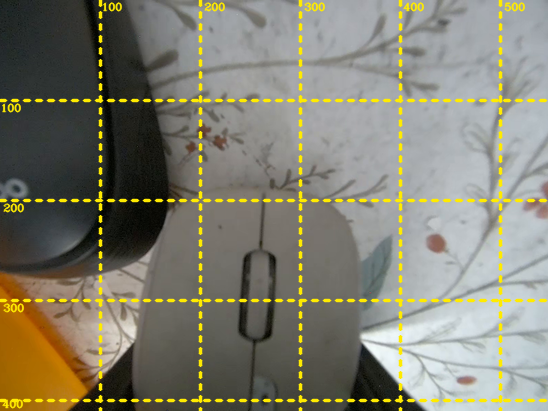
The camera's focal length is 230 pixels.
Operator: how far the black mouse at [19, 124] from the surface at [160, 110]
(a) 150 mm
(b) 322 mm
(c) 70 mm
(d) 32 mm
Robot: d
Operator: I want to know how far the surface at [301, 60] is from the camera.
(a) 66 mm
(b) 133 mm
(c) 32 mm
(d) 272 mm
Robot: a
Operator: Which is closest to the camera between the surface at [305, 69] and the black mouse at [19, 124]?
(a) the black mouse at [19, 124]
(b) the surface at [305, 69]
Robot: a
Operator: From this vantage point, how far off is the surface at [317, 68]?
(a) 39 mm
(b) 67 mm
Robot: b
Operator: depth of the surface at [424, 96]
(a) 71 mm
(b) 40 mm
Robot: a
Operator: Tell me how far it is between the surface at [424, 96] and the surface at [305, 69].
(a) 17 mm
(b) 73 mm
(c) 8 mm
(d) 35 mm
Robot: d
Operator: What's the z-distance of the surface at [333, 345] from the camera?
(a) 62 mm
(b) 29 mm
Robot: a
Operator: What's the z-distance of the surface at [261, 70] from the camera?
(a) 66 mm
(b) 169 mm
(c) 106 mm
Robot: a
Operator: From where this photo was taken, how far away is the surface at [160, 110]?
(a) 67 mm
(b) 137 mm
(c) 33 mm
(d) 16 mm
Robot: a
